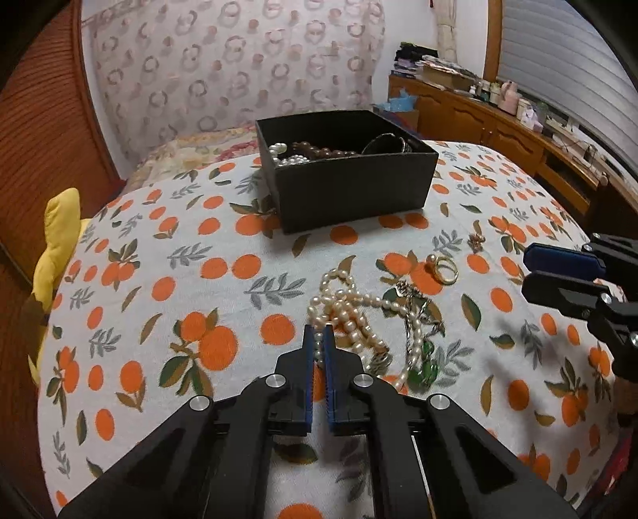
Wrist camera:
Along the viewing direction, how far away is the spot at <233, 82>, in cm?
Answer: The depth is 137.2 cm.
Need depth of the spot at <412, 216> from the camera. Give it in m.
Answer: It's 0.198 m away.
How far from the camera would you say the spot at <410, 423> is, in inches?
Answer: Roughly 2.5 in.
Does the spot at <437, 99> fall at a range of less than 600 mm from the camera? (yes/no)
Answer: No
